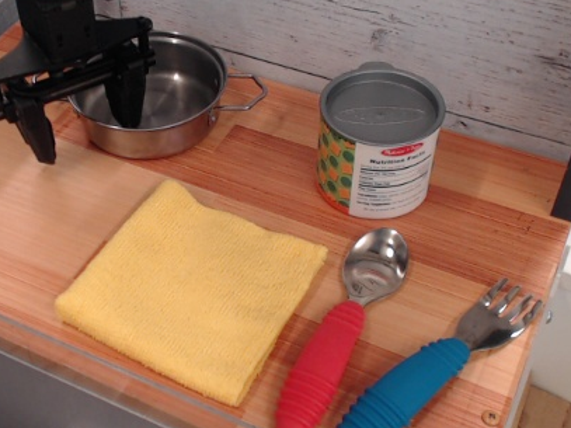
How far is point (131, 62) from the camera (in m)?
0.491
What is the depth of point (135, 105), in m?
0.511
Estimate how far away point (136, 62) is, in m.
0.492
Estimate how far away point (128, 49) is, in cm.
49.3
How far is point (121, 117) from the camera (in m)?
0.526
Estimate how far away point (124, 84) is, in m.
0.499
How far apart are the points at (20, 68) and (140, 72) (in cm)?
7.1
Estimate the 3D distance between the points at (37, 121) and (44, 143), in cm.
1.8
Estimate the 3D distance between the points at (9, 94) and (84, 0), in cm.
7.0
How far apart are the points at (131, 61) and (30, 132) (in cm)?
7.1
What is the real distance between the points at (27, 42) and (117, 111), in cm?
7.4
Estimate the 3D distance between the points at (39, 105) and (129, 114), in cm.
6.1
